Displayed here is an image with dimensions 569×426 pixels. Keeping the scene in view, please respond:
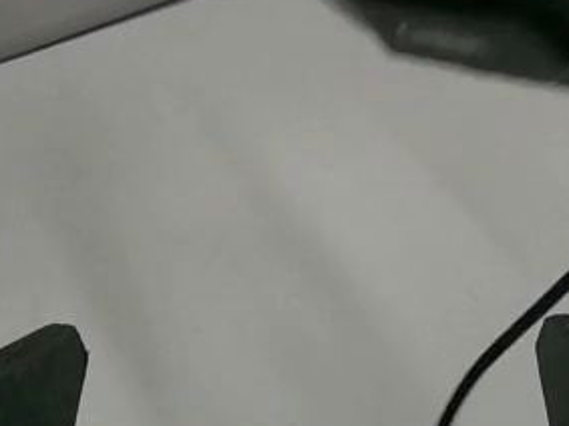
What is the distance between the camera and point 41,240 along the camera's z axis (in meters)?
0.558

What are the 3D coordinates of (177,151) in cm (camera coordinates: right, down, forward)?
(-7.9, -4.6, 60.8)

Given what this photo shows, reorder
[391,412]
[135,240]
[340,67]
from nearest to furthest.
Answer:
[391,412], [135,240], [340,67]

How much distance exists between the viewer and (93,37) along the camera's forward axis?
0.707 m

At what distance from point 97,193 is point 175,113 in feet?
0.318

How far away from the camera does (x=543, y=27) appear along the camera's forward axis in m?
0.154

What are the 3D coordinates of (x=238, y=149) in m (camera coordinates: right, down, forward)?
(-0.034, -0.047, 0.606)

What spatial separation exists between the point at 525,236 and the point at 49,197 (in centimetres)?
33.8

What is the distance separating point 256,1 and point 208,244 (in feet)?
0.920

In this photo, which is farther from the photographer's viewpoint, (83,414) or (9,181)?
(9,181)

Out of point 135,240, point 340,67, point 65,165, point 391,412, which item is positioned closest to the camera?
point 391,412

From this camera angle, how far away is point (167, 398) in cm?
47.3

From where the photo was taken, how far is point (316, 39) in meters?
0.687

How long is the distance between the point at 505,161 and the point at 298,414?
251 millimetres

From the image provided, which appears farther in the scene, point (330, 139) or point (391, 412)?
point (330, 139)

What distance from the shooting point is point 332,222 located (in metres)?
0.555

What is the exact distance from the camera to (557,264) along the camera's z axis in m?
0.519

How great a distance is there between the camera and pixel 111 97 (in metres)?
0.654

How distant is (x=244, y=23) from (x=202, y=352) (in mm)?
332

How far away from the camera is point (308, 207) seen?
56.4 centimetres

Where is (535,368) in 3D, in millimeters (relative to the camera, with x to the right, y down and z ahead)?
(152, 94, 469)

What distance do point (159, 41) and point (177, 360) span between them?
31.9cm

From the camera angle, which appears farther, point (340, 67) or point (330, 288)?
point (340, 67)
